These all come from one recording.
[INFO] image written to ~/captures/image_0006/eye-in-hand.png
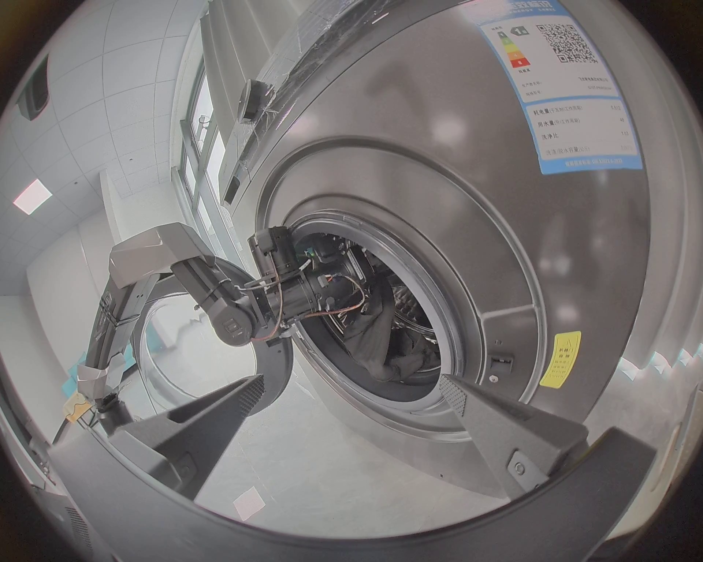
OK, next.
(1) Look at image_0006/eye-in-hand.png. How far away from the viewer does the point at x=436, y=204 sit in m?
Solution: Approximately 0.101 metres
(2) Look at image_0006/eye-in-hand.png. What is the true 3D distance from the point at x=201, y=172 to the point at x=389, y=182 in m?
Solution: Approximately 2.954 metres
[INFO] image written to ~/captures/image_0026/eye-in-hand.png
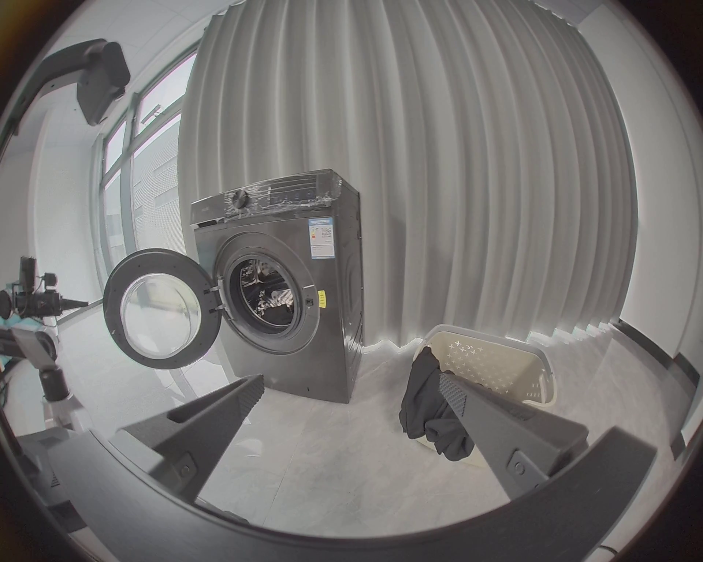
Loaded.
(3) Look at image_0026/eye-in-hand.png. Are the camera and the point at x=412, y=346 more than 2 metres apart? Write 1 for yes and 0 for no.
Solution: 0
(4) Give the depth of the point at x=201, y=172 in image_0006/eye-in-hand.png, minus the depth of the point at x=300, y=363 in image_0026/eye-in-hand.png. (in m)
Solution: 1.188 metres
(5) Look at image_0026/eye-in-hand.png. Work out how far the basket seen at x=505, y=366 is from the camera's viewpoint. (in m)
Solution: Approximately 0.490 metres
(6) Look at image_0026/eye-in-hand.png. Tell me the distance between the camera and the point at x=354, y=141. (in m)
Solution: Approximately 0.760 metres
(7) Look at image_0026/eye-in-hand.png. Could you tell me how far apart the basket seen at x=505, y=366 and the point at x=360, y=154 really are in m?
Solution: Approximately 1.023 metres
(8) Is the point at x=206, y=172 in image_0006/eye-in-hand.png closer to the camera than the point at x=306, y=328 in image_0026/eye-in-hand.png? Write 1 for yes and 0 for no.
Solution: 0
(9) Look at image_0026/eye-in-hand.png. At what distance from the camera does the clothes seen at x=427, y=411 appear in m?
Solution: Approximately 0.379 metres
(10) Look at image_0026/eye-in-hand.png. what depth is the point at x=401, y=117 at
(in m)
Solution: Approximately 0.681 metres
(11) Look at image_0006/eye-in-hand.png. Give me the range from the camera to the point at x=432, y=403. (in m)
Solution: Approximately 0.204 metres
